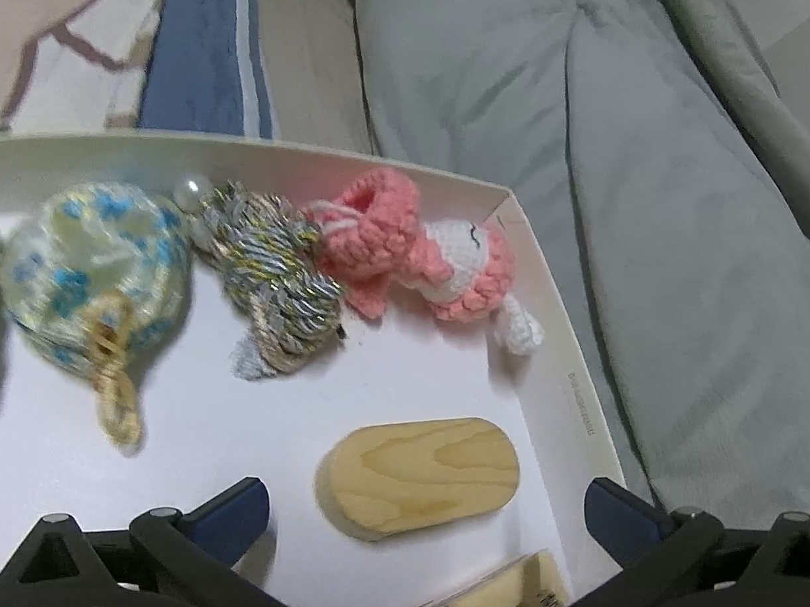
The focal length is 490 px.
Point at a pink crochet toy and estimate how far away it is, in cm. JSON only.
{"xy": [375, 236], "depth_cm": 19.9}
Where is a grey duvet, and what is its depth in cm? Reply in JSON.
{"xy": [547, 46], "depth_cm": 30.9}
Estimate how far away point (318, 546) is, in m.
0.186
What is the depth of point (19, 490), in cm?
13.2
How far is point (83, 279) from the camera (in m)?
0.153
